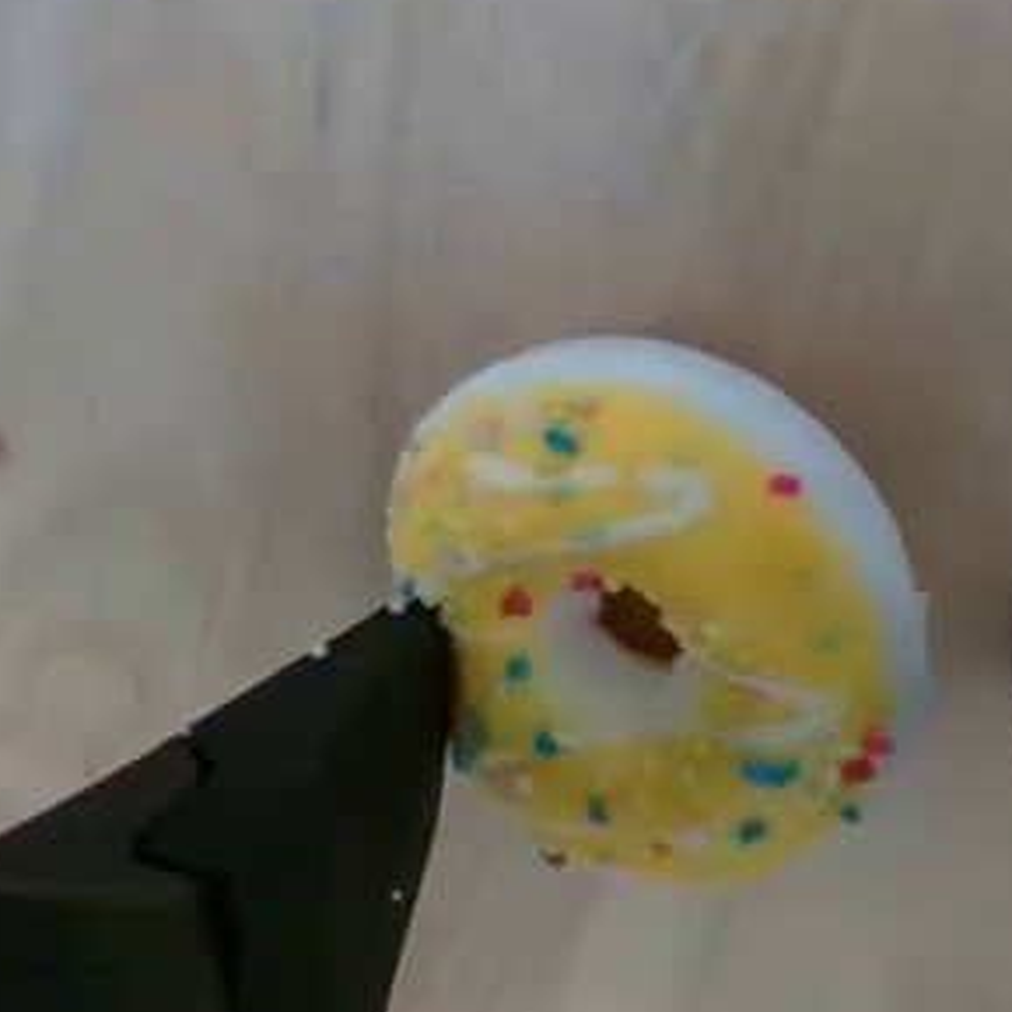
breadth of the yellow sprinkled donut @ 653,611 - 3.8 centimeters
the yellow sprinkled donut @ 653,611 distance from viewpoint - 9.6 centimeters
